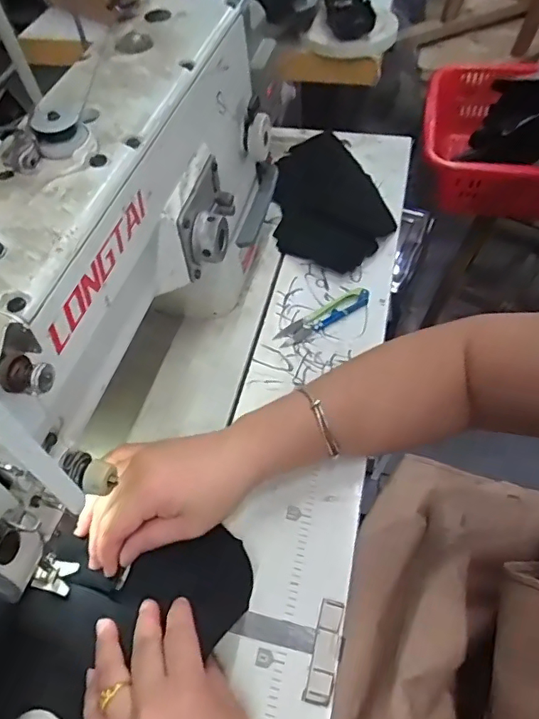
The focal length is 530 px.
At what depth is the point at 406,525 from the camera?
55.1 cm

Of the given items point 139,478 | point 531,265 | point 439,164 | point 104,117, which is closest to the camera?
point 104,117

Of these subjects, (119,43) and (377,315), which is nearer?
(119,43)

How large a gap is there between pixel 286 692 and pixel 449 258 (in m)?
1.183

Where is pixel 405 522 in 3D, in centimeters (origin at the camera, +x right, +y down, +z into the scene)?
(14.1, 16.9, 55.5)

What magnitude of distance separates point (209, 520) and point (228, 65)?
349 mm

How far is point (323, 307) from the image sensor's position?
20.57 inches

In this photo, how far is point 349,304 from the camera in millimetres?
519

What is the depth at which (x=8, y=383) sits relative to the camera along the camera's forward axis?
22.1 centimetres

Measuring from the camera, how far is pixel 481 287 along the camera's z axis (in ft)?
4.574

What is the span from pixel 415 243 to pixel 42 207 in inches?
41.84

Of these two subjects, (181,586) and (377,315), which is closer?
(181,586)

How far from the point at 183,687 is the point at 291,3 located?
2.357 feet

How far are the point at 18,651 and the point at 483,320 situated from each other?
39.6 cm

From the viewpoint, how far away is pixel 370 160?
2.152ft

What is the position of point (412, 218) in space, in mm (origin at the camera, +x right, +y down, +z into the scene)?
(345, -340, 1288)

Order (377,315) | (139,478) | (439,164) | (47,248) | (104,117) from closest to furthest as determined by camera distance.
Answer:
(47,248)
(104,117)
(139,478)
(377,315)
(439,164)

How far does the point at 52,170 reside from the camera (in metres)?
0.290

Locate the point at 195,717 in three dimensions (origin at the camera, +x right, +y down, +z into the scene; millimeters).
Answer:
(-39, 186, 278)

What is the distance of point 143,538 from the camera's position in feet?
1.205

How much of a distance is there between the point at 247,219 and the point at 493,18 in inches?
41.88

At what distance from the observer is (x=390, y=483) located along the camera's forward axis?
0.599 metres
